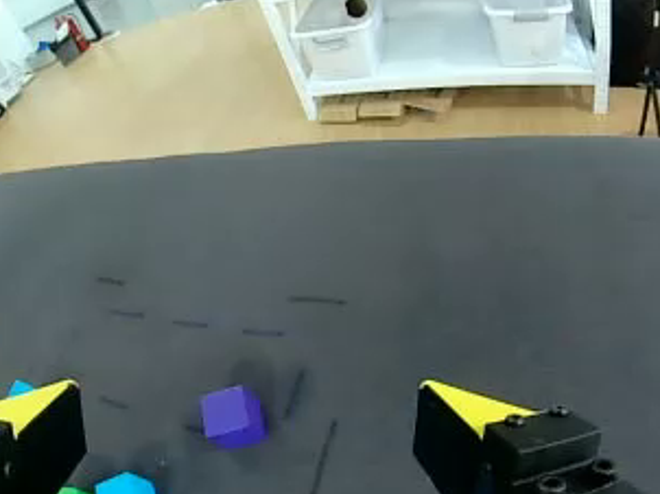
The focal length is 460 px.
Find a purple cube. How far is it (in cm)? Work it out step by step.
Location: (234, 422)
Edge pixels: (204, 422), (261, 412)
Size in pixels = √((261 − 204)² + (422 − 412)²) = 58 px
Physical size ≈ 3.5 cm
Distance = focal length × physical size / size in pixels = 460 × 3.5 / 58 = 27.8 cm
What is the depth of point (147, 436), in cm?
30.9
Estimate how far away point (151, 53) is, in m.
3.276
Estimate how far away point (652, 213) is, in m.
0.260
